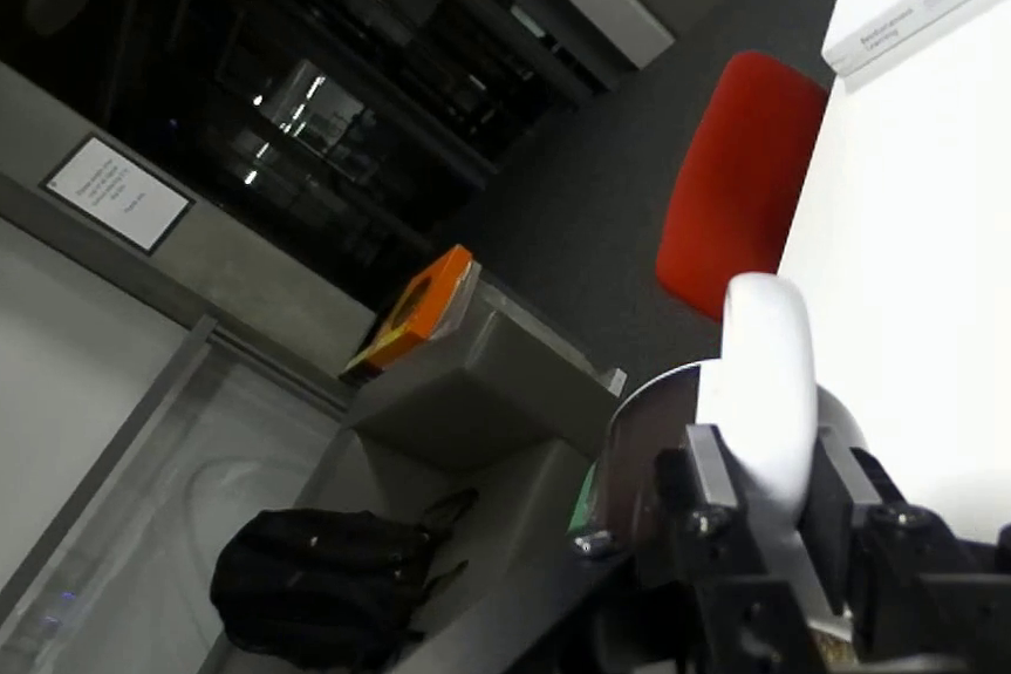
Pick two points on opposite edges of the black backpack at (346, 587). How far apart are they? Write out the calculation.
Physical span ≈ 52.5 cm
Edge pixels: (213, 602), (454, 576)
Span in the image = √((454 - 213)² + (602 - 576)²) = 242 px
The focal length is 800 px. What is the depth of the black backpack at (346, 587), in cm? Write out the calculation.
Distance from the camera = focal length × physical span / span in the image = 800 × 52.5 / 242 = 173.6 cm
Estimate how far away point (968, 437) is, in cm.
47.4
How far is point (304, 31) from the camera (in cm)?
490.5
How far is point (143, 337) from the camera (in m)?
2.41
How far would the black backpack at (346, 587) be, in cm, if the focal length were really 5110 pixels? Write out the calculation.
Distance from the camera = focal length × physical span / span in the image = 5110 × 52.5 / 242 = 1108.6 cm
